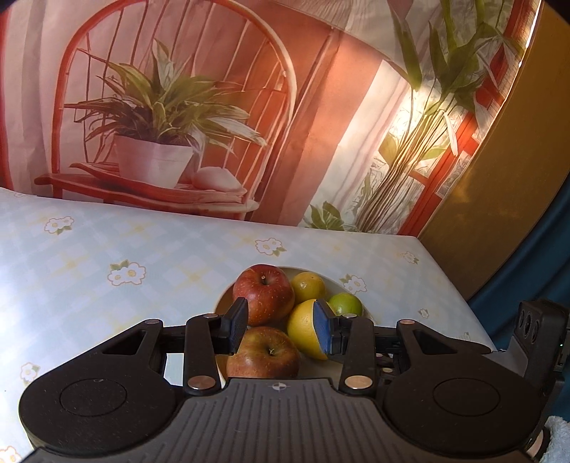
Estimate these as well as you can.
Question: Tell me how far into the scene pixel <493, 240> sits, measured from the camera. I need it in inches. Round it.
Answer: 24

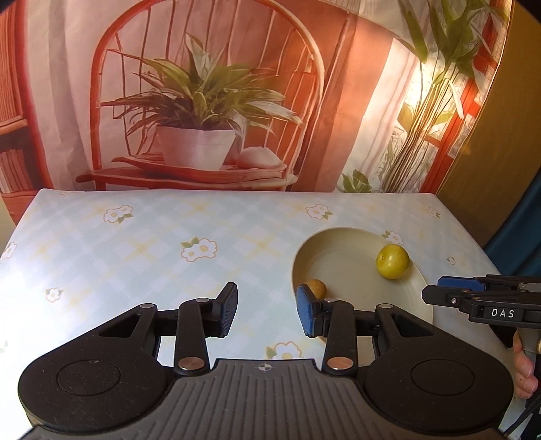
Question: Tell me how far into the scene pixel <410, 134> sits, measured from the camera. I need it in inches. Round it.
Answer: 20

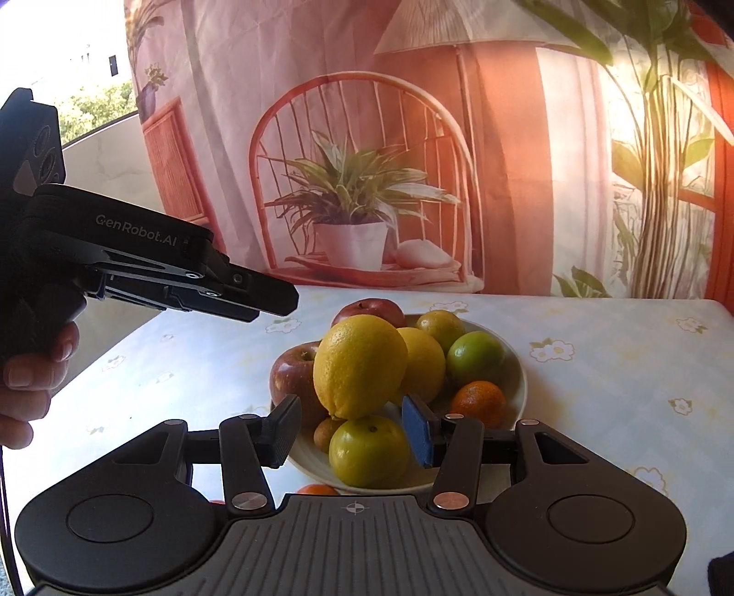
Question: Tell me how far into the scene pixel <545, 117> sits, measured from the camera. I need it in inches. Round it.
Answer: 14

